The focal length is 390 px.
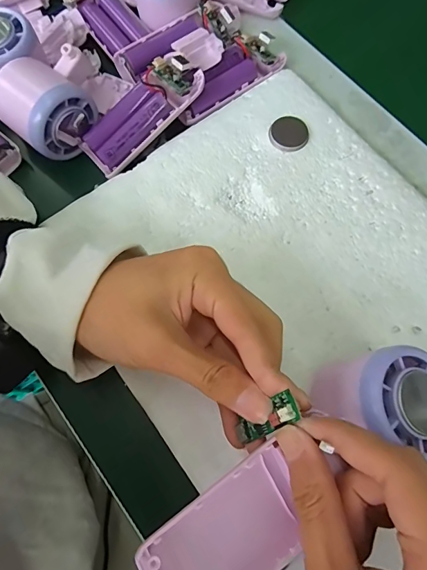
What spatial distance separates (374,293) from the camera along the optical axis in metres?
0.265

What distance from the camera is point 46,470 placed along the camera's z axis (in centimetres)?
30.5

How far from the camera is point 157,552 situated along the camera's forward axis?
0.149 meters

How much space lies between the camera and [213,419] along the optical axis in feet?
0.785

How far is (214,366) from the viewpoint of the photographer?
0.190 metres

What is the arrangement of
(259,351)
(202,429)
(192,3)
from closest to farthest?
(259,351)
(202,429)
(192,3)

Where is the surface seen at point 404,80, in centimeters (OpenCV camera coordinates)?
(38.2, -40.8, 76.2)

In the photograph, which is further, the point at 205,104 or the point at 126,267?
the point at 205,104

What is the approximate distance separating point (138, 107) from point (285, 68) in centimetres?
13.1

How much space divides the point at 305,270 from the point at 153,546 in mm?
184

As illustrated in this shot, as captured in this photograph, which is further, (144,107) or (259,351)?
(144,107)

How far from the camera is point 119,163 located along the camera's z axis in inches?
11.54

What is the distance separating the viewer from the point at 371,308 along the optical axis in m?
0.262

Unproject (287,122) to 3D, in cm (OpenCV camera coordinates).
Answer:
(5.8, -12.8, 30.2)

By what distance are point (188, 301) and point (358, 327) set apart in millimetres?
126

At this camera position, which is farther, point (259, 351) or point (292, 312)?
point (292, 312)

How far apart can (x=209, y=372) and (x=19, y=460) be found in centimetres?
19.5

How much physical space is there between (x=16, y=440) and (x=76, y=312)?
0.169 m

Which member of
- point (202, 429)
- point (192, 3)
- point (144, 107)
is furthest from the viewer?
point (192, 3)

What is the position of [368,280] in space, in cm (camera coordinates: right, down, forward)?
(10.7, -0.3, 26.7)

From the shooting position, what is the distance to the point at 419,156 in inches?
12.06

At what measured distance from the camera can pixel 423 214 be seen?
0.914ft

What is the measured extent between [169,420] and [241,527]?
89mm
